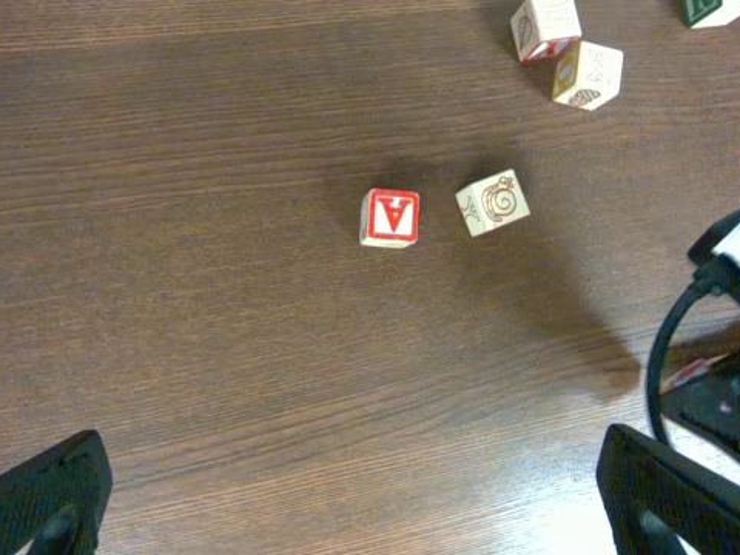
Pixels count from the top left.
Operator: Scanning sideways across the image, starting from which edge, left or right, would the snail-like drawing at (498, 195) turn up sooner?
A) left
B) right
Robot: B
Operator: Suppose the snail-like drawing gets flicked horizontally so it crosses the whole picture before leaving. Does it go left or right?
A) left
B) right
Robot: A
